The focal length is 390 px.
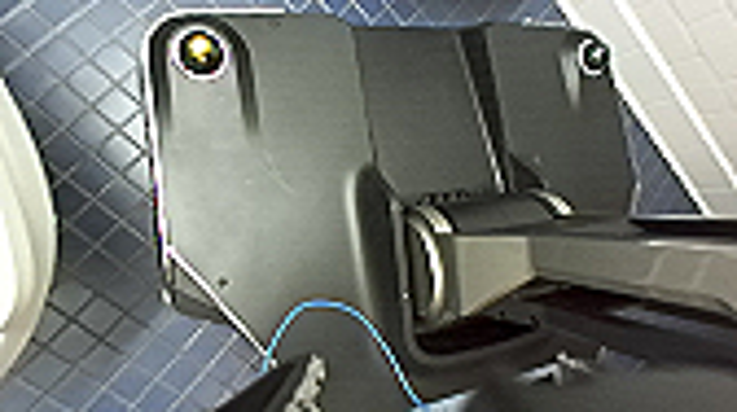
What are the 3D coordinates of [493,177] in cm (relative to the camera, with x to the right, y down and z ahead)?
(17.6, -5.3, 52.9)

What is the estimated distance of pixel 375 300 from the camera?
42.1 cm

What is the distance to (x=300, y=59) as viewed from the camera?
1.424ft

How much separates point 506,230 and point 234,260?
0.253 m

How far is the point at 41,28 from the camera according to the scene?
1.913 ft

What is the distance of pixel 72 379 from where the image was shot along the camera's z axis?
597 millimetres

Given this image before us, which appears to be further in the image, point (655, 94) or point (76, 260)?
point (655, 94)

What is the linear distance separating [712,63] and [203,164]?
1.068m

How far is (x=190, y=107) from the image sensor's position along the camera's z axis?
386 millimetres

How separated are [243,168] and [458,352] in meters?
0.302

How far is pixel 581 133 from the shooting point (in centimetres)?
55.9

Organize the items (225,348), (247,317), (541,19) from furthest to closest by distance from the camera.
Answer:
(541,19) → (225,348) → (247,317)

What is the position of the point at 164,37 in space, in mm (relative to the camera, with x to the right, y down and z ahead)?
(-195, -177, 385)

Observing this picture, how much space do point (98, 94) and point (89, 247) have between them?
0.240m

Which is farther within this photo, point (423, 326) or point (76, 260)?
point (76, 260)

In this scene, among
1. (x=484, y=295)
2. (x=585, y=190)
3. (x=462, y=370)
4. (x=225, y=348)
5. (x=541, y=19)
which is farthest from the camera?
(x=541, y=19)

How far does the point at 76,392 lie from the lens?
599 millimetres

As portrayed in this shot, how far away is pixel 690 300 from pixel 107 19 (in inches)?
30.93

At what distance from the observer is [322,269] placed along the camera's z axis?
0.411 metres

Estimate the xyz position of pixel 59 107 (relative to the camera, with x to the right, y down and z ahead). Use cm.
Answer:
(-46.1, -16.6, 59.2)

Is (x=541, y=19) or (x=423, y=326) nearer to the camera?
(x=423, y=326)

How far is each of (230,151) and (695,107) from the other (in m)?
1.098

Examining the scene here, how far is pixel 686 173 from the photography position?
1075 millimetres
